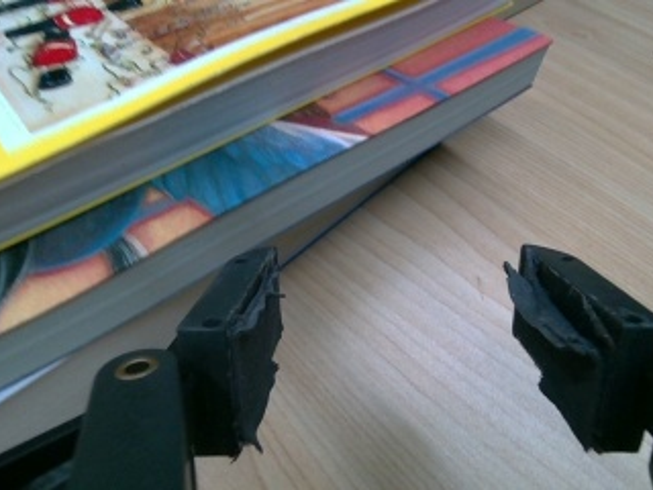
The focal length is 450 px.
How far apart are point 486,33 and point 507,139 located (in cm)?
6.2

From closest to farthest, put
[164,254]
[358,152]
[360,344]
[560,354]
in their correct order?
[560,354]
[164,254]
[358,152]
[360,344]

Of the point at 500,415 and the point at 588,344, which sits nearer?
the point at 588,344

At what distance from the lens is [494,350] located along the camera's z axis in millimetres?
147

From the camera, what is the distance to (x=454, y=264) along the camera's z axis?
166 mm

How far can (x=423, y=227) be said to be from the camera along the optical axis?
175mm

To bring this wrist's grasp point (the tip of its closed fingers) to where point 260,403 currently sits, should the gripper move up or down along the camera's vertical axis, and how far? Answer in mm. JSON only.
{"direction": "down", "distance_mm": 23}

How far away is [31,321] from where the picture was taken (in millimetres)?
95

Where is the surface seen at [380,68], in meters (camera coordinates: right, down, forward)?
(0.018, -0.058, 0.146)

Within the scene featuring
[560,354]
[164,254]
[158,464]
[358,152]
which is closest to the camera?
[158,464]

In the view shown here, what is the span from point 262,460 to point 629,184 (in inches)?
7.52

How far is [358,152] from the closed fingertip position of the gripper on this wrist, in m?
0.037

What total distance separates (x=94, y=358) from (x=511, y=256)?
14.2 centimetres

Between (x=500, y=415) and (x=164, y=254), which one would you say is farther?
(x=500, y=415)

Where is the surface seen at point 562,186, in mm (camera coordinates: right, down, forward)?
(105, -26, 190)

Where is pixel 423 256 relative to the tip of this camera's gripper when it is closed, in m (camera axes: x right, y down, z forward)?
(0.020, -0.002, 0.056)

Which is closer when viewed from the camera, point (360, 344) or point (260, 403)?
point (260, 403)

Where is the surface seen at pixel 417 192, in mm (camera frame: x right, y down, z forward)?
(39, -22, 186)

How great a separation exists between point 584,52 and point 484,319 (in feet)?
0.653

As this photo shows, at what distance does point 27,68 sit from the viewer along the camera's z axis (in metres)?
0.118

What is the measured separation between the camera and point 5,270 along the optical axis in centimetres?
10.2

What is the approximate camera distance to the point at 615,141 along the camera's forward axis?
0.680 feet

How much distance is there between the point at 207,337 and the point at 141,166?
6.1cm

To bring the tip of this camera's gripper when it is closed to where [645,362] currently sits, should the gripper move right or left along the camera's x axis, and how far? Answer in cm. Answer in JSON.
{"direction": "right", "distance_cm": 3.2}

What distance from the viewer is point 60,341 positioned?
0.342ft

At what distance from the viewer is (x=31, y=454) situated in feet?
0.211

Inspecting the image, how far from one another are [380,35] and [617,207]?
0.425 feet
